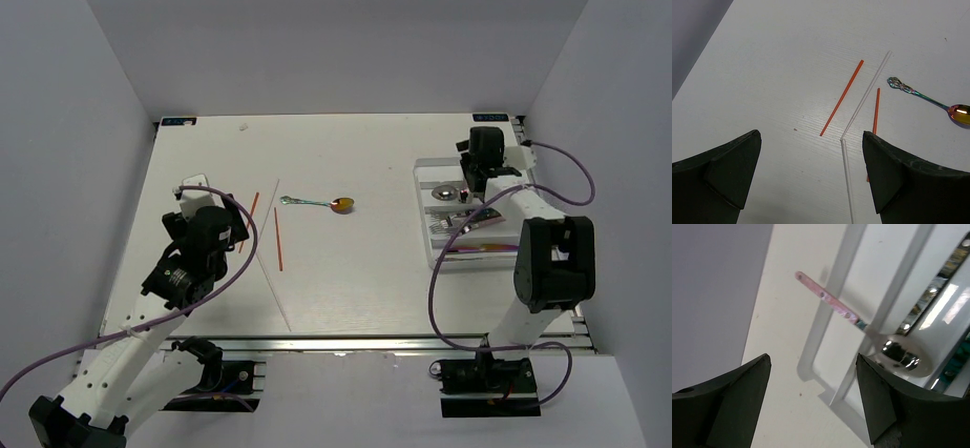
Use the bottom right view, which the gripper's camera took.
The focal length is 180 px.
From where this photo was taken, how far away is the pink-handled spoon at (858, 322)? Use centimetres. around 22.8 cm
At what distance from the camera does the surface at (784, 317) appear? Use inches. around 14.3 in
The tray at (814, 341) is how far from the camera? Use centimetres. around 29.2 cm
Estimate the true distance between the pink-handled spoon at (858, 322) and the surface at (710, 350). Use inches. around 14.2 in
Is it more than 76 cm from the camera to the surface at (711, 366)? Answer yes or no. no
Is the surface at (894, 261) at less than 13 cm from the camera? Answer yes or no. no
